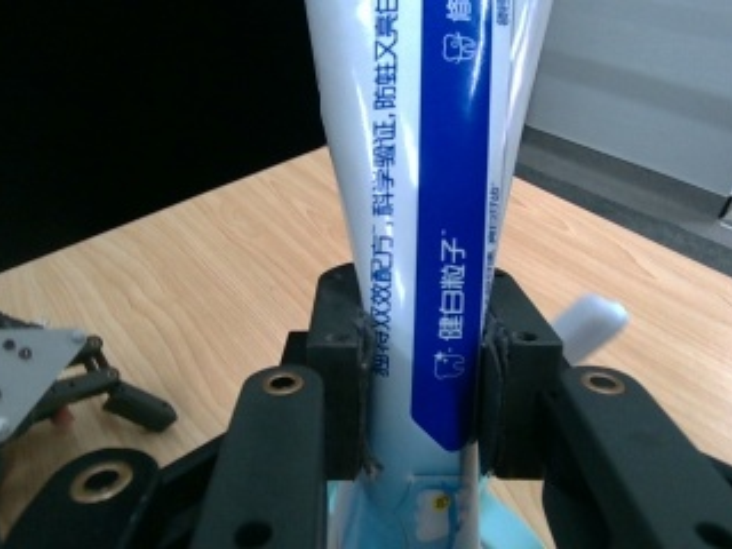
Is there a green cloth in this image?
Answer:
no
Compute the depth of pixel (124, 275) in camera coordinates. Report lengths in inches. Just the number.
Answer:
17.1
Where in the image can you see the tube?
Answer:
(422, 229)
